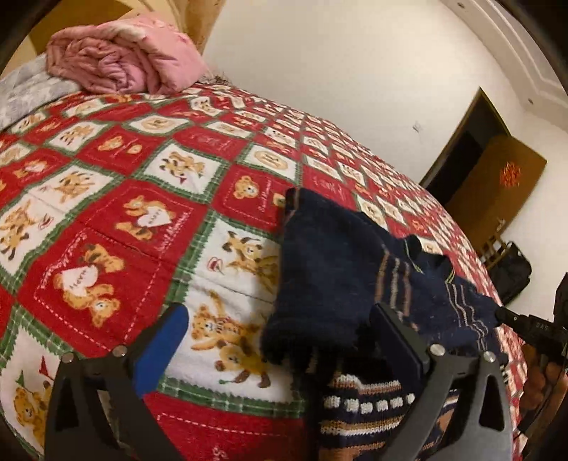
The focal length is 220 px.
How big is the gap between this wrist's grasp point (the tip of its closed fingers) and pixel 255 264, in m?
0.045

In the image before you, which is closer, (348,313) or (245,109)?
(348,313)

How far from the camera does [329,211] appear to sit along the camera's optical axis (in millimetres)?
201

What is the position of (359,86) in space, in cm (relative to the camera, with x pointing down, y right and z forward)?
(-137.1, 71.8, 145.5)

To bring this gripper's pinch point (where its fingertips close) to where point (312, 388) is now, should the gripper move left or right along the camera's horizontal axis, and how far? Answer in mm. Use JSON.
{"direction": "right", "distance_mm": 21}

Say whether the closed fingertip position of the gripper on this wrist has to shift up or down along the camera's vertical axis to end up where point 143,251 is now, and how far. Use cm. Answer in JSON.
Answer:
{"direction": "up", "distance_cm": 2.8}

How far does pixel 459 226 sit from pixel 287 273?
291.8cm

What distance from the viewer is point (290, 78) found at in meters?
1.448

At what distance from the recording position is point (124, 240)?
0.413 ft

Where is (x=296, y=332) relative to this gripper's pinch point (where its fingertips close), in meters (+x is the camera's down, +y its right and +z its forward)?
(0.013, 0.010, -0.024)

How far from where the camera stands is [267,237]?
0.198 metres

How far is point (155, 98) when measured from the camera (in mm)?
352

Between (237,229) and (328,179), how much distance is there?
22.0cm

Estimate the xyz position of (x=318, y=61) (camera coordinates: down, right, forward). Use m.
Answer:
(-1.512, 0.343, 1.331)

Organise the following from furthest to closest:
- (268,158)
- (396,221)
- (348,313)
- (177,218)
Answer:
1. (396,221)
2. (268,158)
3. (177,218)
4. (348,313)

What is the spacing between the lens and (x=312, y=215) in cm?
19.5

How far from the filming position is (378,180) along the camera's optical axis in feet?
1.936

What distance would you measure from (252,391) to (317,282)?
0.079 metres

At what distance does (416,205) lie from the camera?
64.1 centimetres

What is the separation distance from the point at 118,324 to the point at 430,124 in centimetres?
253.3

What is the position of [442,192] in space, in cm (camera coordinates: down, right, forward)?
(-96.1, 315.3, 320.8)

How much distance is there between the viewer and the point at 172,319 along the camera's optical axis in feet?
0.290

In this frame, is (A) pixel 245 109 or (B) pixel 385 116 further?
(B) pixel 385 116

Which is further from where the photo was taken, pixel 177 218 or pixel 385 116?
pixel 385 116

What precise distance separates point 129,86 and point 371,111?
195.2cm

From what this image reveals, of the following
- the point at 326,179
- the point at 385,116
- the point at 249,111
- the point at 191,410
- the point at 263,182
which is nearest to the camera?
the point at 191,410

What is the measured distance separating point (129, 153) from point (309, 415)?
0.968 ft
